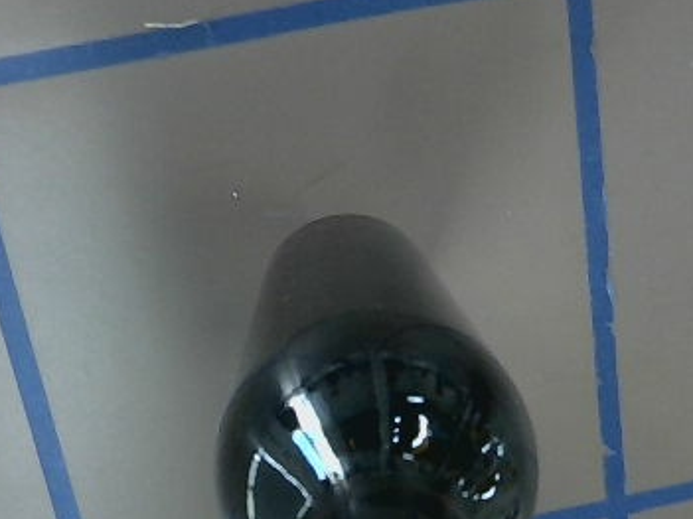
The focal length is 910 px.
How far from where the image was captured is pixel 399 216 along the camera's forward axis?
0.370m

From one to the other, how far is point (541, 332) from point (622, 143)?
0.280ft

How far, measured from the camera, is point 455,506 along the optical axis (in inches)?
7.12

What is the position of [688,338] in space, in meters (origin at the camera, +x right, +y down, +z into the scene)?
(0.149, 0.035, 0.400)

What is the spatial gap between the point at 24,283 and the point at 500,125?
199 millimetres

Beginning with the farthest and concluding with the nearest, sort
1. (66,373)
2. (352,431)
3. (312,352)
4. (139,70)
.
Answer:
1. (66,373)
2. (139,70)
3. (312,352)
4. (352,431)

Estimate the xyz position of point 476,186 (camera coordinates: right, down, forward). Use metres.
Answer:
(0.053, -0.029, 0.371)

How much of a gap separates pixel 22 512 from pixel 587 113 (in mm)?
287

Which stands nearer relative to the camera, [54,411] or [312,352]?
[312,352]

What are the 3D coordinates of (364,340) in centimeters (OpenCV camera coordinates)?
(0.4, 1.9, 21.0)

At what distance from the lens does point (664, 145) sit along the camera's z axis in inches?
14.83

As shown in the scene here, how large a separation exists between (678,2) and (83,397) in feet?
0.937

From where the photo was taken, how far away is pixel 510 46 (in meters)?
0.359

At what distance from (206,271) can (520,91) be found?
144 mm

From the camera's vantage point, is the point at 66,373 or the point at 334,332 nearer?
the point at 334,332

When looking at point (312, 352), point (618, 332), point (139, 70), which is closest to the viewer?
point (312, 352)

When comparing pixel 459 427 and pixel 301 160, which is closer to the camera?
pixel 459 427

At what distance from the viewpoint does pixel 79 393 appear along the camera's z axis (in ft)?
1.225

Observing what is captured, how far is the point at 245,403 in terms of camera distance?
21.0cm

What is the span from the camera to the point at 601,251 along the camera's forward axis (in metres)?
0.385

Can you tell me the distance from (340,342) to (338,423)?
0.024 metres

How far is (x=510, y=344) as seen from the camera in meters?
0.391

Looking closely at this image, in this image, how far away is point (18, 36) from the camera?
33.6 centimetres
